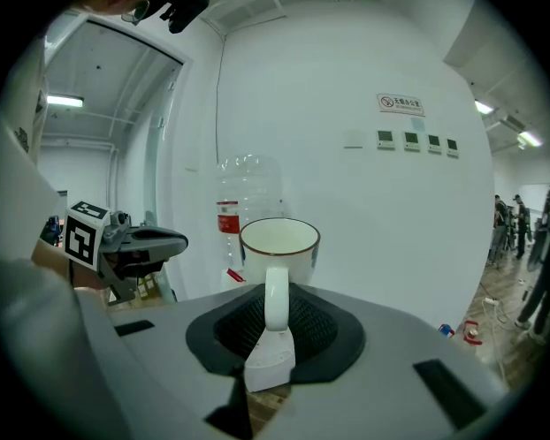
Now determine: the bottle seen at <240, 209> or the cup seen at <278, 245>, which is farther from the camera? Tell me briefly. The bottle is the more distant one.
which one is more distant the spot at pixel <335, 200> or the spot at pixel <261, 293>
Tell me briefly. The spot at pixel <335, 200>, by depth.
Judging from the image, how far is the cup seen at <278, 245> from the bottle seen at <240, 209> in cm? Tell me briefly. 28 centimetres
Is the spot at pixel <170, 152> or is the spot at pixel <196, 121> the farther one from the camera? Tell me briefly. The more distant is the spot at pixel <196, 121>.
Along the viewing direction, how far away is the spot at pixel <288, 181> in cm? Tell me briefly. I'd say 62 centimetres.
